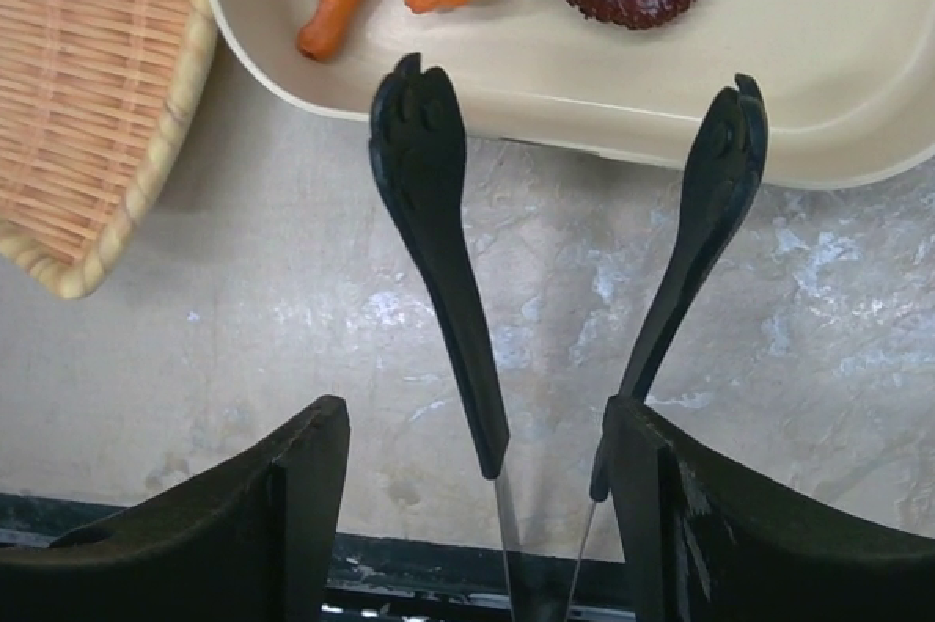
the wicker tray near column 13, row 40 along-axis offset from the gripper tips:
14.5 cm
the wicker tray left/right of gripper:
left
